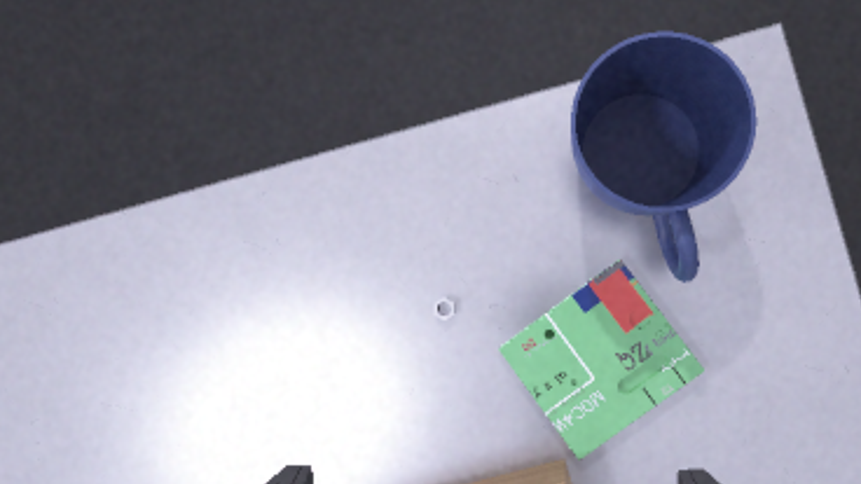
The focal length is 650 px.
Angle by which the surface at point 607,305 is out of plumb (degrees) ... 90°
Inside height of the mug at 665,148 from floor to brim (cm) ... 9 cm
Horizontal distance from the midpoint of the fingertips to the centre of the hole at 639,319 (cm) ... 6 cm
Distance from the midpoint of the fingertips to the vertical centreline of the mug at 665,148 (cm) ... 13 cm
